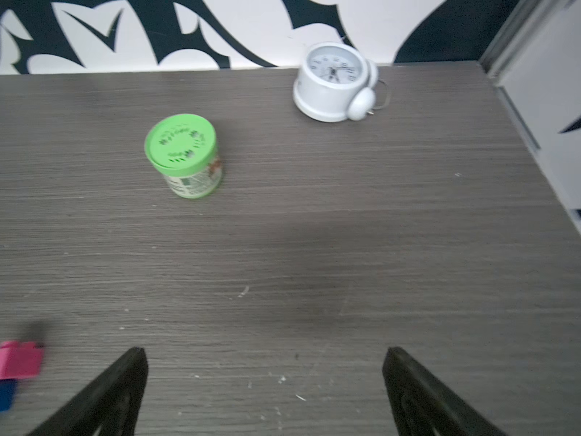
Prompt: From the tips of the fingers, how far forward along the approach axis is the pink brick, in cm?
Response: 5.5 centimetres

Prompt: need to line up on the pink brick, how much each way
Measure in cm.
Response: left: 19.8 centimetres / down: 8.2 centimetres

